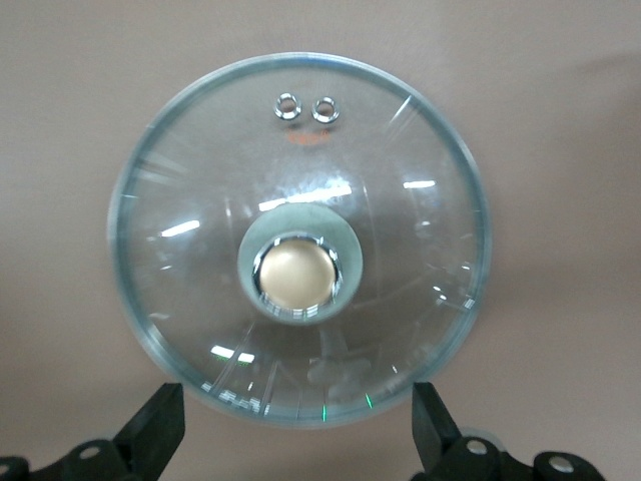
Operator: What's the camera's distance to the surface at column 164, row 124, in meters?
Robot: About 0.232 meters.
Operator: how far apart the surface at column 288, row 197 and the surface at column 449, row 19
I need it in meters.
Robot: About 0.142 meters.
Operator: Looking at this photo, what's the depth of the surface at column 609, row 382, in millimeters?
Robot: About 274 millimeters.
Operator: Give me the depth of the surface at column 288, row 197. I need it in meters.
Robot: About 0.242 meters.
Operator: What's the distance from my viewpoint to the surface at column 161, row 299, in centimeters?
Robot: About 25.2 centimeters.
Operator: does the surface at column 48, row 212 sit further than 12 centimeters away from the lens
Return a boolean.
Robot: True
